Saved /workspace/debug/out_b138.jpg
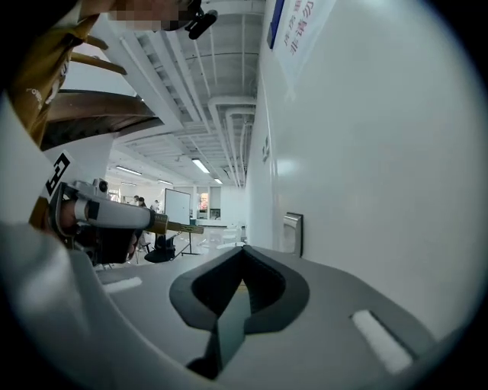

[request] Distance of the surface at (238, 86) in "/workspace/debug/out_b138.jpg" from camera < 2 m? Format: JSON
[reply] {"answer": true}
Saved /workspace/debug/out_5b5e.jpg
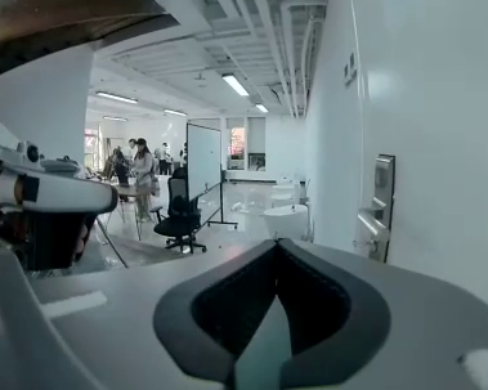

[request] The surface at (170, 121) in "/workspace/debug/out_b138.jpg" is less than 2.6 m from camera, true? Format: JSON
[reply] {"answer": true}
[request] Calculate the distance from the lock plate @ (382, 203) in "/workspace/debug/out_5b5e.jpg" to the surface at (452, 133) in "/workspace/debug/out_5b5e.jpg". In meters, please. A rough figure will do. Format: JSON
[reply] {"answer_m": 0.2}
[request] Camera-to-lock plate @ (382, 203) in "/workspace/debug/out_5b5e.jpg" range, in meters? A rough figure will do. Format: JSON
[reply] {"answer_m": 0.4}
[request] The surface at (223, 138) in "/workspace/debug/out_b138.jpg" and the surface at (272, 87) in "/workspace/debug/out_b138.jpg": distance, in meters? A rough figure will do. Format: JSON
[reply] {"answer_m": 1.6}
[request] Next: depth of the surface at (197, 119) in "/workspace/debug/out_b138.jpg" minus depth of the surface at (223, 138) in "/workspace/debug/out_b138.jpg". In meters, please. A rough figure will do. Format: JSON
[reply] {"answer_m": -0.4}
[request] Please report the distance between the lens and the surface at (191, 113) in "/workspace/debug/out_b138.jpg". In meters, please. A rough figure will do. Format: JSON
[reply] {"answer_m": 1.2}
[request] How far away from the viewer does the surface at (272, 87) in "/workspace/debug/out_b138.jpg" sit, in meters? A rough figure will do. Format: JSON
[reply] {"answer_m": 0.3}
